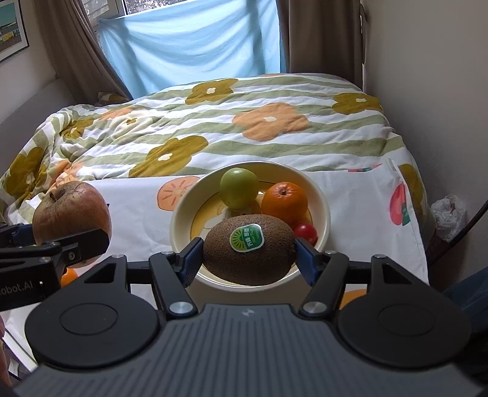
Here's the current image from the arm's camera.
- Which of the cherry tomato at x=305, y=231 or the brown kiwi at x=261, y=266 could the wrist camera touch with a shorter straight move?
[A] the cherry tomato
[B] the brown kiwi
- B
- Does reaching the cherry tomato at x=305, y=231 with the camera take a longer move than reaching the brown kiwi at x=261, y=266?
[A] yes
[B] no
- A
